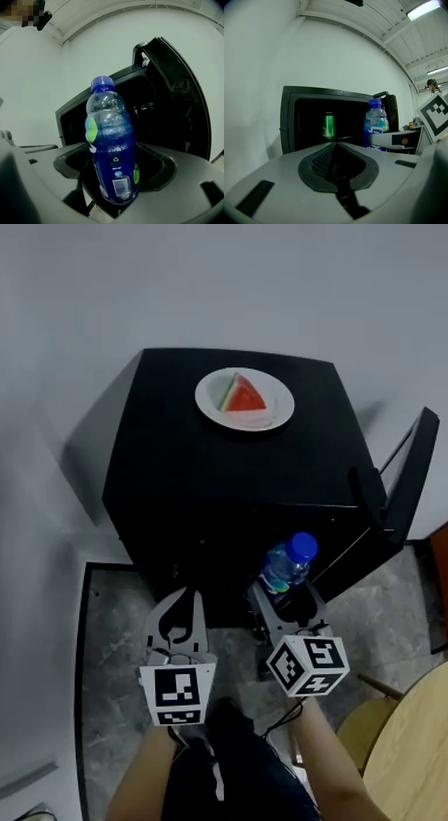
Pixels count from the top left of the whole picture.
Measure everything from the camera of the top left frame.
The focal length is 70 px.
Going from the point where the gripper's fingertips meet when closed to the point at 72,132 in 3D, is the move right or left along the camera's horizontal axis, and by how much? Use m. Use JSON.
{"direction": "left", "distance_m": 0.156}

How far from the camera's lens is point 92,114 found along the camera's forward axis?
2.92 inches

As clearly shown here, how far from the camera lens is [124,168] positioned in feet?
0.21

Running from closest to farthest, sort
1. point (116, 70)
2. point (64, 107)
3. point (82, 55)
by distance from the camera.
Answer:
point (64, 107), point (116, 70), point (82, 55)

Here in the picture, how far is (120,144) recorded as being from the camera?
65 mm

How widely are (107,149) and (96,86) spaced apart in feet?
0.27

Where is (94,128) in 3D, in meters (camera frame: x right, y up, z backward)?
(-0.018, -0.017, -0.066)

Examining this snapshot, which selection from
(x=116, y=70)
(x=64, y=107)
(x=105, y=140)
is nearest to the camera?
(x=105, y=140)

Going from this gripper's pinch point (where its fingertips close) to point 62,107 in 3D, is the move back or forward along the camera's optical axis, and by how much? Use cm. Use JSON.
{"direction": "forward", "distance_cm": 10.2}

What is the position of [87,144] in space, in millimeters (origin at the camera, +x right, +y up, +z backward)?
(-29, -38, -72)

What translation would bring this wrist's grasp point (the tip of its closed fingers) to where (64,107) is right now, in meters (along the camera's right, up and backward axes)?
(-0.164, 0.069, -0.097)

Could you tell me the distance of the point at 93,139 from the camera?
2.55 inches

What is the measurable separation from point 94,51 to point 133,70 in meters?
0.84

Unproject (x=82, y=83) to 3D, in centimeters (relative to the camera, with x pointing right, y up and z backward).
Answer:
(-32.4, 30.8, -64.6)

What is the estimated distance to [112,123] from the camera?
67mm

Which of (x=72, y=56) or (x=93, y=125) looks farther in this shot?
(x=72, y=56)

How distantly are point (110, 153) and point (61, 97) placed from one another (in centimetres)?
86.9

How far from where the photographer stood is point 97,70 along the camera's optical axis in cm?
58.9

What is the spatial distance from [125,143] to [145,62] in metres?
0.16

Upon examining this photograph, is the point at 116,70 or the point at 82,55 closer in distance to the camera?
the point at 116,70

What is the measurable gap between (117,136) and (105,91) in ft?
0.20

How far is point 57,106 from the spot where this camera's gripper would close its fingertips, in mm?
760

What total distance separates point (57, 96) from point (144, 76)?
33.64 inches

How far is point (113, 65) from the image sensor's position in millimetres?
533

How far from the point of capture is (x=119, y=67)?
517mm

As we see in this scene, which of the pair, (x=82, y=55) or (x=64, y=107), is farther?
(x=82, y=55)

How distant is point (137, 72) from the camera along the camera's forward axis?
0.12 metres
